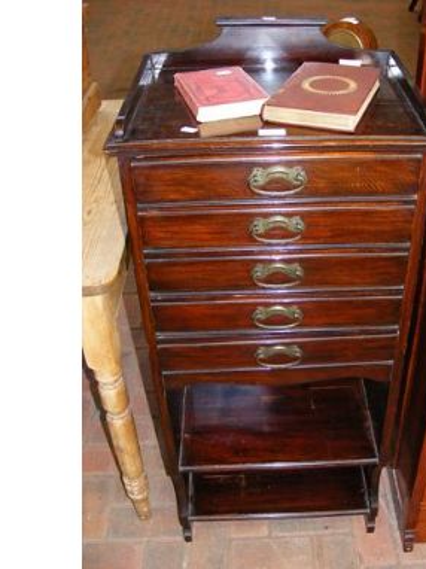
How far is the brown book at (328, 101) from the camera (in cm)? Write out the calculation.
Endpoints: (271, 95), (369, 106)
Physical size ≈ 20.5 cm
Size in pixels = √((369 − 271)² + (106 − 95)²) = 99 px
Focal length ≈ 610 px
Distance from the camera = focal length × physical size ÷ size in pixels = 610 × 20.5 ÷ 99 = 126.3 cm
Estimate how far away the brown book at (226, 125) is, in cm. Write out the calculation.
Endpoints: (197, 131), (262, 123)
Physical size ≈ 13.1 cm
Size in pixels = √((262 − 197)² + (131 − 123)²) = 65 px
Distance from the camera = focal length × physical size ÷ size in pixels = 610 × 13.1 ÷ 65 = 122.9 cm
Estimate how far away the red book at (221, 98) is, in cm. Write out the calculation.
Endpoints: (183, 100), (265, 91)
Physical size ≈ 17.6 cm
Size in pixels = √((265 − 183)² + (100 − 91)²) = 82 px
Distance from the camera = focal length × physical size ÷ size in pixels = 610 × 17.6 ÷ 82 = 130.9 cm
